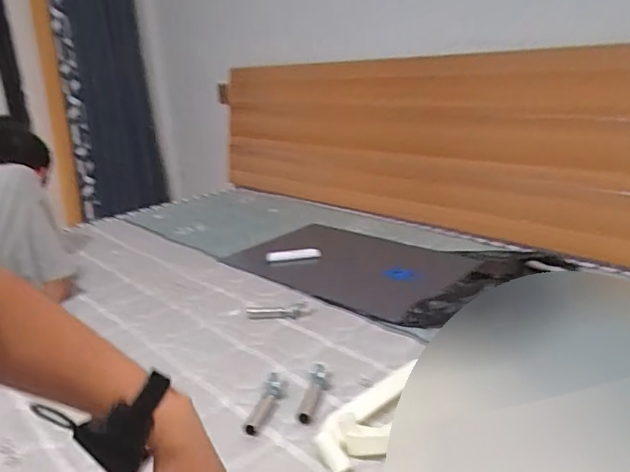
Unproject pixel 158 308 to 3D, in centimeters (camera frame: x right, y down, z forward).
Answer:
(-32.7, 15.2, 103.2)

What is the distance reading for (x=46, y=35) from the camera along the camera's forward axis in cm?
218.0

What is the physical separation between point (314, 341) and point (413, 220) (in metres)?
0.63

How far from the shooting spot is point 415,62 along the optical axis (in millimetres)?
1332

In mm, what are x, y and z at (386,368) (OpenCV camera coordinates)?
(119, 222, 823)

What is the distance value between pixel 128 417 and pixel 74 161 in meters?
2.09

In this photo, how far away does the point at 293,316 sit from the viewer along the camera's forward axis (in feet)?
3.23

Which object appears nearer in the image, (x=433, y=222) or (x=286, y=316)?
(x=286, y=316)

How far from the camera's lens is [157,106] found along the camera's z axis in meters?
2.42

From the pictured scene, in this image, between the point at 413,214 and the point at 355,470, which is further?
the point at 413,214

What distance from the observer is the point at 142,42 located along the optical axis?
7.982ft

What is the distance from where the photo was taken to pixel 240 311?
1.01 meters

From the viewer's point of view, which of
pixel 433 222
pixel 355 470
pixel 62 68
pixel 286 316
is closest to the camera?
pixel 355 470

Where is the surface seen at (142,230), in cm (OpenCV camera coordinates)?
(-52.8, -1.7, 150.7)

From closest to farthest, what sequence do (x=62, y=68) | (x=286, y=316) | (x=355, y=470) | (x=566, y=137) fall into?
(x=355, y=470) → (x=286, y=316) → (x=566, y=137) → (x=62, y=68)

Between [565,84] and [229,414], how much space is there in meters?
0.90

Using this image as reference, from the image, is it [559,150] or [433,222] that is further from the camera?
[433,222]

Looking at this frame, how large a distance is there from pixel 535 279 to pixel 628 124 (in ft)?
1.23

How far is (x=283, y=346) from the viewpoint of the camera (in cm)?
90.0

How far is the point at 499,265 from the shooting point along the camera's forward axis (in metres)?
1.17

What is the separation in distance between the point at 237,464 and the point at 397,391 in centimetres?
25.1

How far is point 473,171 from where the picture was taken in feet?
4.21

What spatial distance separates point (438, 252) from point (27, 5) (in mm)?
2035
